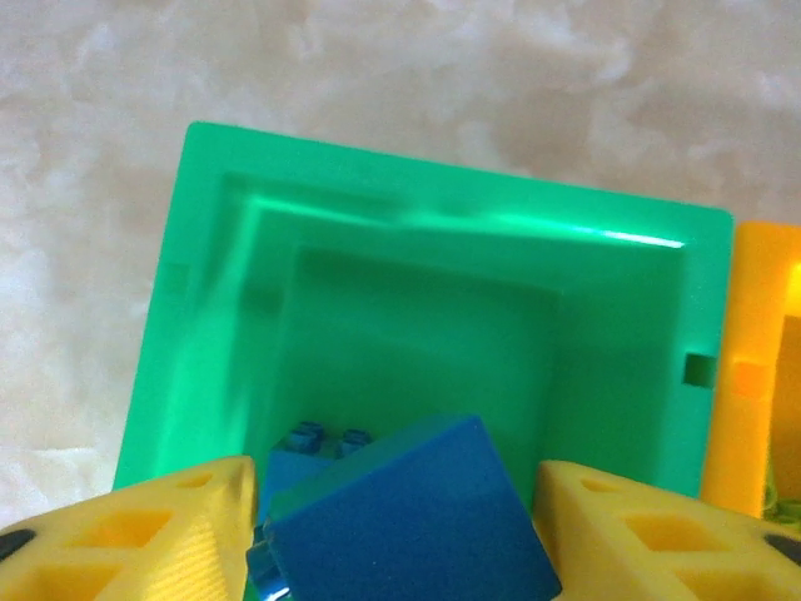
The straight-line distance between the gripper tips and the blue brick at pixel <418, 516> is 0.7 inches.
